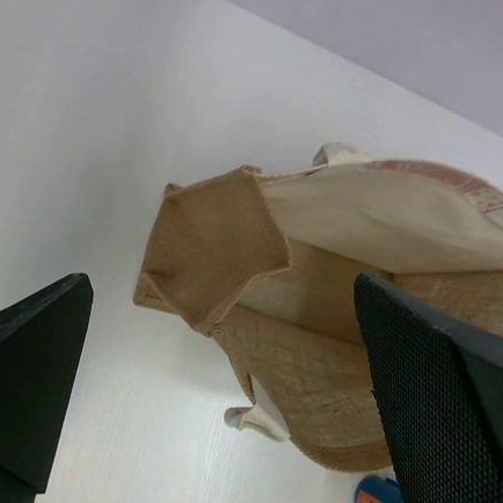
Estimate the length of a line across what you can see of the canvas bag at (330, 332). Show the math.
Physical size ≈ 21.9 cm
Edges: (284, 438), (406, 160)
Size in the image = √((406 - 284)² + (438 - 160)²) = 304 px
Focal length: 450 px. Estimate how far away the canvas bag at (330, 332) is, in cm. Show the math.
Depth = focal length · physical size / size in the image = 450 · 21.9 / 304 = 32.4 cm
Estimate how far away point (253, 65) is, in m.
0.604
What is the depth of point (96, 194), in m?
0.511
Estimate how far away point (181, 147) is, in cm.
55.2
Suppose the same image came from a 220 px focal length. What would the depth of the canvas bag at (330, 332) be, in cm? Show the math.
Depth = focal length · physical size / size in the image = 220 · 21.9 / 304 = 15.8 cm
